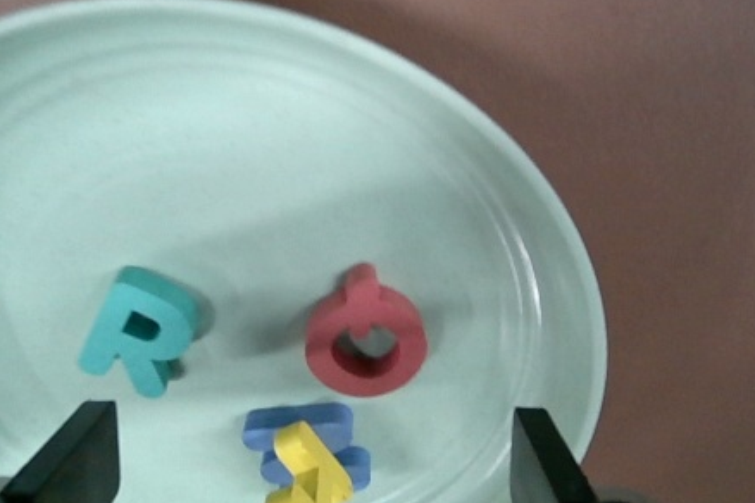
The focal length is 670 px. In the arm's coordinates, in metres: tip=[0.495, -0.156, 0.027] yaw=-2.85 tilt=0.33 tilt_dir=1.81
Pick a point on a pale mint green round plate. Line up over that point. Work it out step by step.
Pale mint green round plate: pixel (243, 150)
Where the gripper would land: (322, 386)
Offset right in the image: about -0.017 m
Offset up in the image: about 0.067 m
Image right, in the arm's axes = (cos(yaw), sin(yaw)) = (cos(-2.85), sin(-2.85)) = (-0.958, -0.287)
Image up, in the arm's axes = (-sin(yaw), cos(yaw)) = (0.287, -0.958)
Move = offset right * image right + offset up * image up = -0.017 * (-0.958, -0.287) + 0.067 * (0.287, -0.958) = (0.036, -0.059) m
New position = tip + move = (0.495, -0.156) + (0.036, -0.059) = (0.531, -0.215) m
Length of the move = sqrt(0.036^2 + (-0.059)^2) = 0.069 m
Lined up before moving (within 0.02 m)? 0.069 >= 0.02, so no
